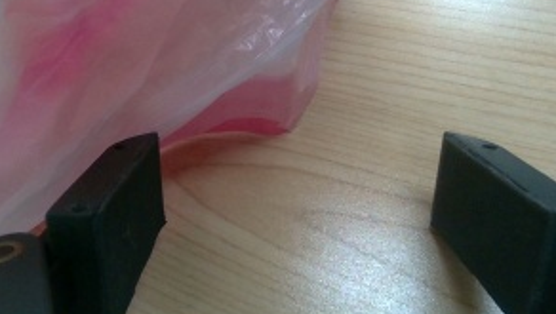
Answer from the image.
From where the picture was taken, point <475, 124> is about 0.12 m away.
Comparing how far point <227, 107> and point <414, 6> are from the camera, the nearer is point <227, 107>.
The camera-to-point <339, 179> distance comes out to 0.11 m.
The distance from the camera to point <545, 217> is 0.06 m.
